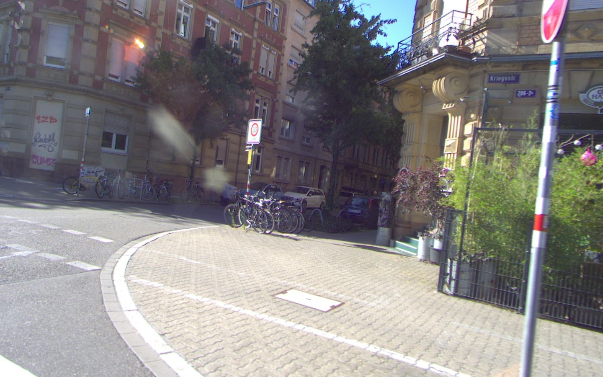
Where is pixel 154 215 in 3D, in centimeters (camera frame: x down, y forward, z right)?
(86, 1335, -489)

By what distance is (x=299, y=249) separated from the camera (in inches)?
372

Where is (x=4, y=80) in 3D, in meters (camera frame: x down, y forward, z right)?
(-4.92, 18.38, -14.08)

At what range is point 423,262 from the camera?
942 centimetres

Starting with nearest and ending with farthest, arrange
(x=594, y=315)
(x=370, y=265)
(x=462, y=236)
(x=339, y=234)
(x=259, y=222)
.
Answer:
1. (x=594, y=315)
2. (x=462, y=236)
3. (x=370, y=265)
4. (x=259, y=222)
5. (x=339, y=234)

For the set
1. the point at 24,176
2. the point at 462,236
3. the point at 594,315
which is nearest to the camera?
the point at 594,315

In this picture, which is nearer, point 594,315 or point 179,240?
point 594,315

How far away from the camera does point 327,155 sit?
40571 mm

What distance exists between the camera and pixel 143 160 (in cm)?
2197

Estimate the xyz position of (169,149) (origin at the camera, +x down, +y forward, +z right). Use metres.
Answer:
(-2.22, 23.88, -7.84)

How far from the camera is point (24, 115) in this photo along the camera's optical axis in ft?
59.3

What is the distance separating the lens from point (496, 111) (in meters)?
9.25

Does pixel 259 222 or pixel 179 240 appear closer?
pixel 179 240

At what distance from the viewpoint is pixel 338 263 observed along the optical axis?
8.27 m

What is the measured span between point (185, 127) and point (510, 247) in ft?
69.7

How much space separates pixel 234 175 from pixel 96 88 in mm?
11778

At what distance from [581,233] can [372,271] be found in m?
3.20

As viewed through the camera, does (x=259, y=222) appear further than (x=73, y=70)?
No

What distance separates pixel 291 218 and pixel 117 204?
23.7 ft

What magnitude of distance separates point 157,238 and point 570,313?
24.1 feet

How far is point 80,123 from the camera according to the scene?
18.7 metres

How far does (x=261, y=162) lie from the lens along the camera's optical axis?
31730 millimetres

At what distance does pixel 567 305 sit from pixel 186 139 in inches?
863
